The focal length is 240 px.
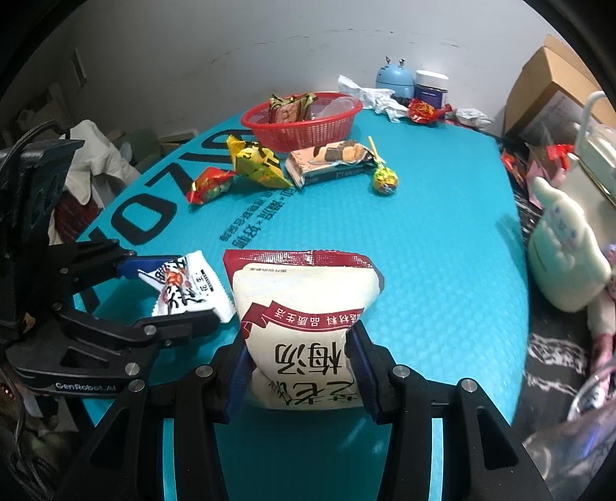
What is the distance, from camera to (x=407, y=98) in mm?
348

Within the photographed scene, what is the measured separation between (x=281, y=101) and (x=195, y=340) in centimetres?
32.0

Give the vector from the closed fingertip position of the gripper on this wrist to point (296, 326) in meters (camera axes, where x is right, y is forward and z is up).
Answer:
(-0.004, -0.037, 0.011)

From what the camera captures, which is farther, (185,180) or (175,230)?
(185,180)

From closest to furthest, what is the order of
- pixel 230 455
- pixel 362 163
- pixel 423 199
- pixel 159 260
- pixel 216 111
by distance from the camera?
pixel 230 455 → pixel 159 260 → pixel 423 199 → pixel 362 163 → pixel 216 111

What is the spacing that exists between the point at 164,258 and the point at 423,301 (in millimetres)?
192

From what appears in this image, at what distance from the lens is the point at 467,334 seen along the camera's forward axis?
0.125 m

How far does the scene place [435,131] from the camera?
310 mm

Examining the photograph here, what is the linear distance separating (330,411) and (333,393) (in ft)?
0.152

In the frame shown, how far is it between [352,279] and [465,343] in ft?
0.312

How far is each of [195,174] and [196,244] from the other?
16.7 centimetres

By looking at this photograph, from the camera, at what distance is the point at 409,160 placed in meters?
0.259

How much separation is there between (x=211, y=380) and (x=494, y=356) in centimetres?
16.4

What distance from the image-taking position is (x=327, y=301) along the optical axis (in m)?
0.099

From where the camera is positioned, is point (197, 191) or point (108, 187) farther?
point (108, 187)

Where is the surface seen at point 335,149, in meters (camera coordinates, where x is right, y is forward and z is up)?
(0.038, 0.256, 0.134)

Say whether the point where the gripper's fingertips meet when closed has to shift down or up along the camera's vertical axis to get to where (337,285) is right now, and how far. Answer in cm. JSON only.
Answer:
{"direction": "up", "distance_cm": 2.6}

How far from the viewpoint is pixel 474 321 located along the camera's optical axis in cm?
12.9

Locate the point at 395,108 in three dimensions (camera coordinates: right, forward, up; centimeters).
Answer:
(16.4, 33.1, 27.2)

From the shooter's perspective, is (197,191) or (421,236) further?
(197,191)

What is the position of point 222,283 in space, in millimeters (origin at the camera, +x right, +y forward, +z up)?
(-67, 188, -17)

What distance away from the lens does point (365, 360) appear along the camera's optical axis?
0.082m

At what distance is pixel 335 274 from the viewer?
4.33 inches

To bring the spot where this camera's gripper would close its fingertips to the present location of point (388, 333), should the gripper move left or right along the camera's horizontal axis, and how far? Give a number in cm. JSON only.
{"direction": "right", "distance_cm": 5.3}

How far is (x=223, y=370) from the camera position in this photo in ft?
0.251

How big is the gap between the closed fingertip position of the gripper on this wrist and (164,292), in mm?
91

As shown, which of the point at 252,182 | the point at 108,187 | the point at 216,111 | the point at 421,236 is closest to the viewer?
the point at 421,236
